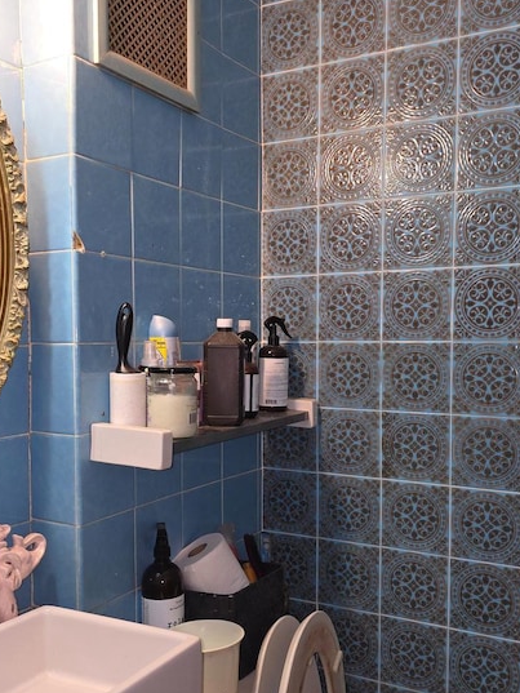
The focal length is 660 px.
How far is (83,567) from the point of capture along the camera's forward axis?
1.15 metres

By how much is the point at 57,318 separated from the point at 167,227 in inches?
12.8

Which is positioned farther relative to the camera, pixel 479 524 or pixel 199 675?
pixel 479 524

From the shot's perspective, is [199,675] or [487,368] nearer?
[199,675]

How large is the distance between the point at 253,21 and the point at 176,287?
0.74 meters

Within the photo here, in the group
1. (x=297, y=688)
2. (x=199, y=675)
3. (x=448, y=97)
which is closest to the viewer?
(x=199, y=675)

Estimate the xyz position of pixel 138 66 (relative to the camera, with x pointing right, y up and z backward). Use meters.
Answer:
(-0.23, 0.52, -1.27)

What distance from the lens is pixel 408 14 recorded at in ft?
4.95

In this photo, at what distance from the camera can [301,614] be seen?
65.2 inches

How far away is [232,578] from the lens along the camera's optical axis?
4.53ft

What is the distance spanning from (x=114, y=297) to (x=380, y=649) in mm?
1038

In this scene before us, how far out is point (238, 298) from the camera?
5.28ft

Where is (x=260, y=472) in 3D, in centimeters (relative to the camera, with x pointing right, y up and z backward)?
(0, -33, -171)

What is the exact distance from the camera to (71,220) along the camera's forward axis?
114 cm

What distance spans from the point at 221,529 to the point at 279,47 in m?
1.18

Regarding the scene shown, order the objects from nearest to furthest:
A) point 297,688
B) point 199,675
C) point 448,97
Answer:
point 199,675, point 297,688, point 448,97

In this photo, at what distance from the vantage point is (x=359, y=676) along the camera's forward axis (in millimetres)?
1580

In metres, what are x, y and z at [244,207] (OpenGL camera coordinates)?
(-0.04, 0.34, -1.63)

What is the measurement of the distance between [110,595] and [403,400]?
2.50ft

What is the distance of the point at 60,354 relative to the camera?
1.15 meters

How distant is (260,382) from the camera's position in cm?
156

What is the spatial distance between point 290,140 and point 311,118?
72mm

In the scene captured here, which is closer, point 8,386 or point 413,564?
point 8,386
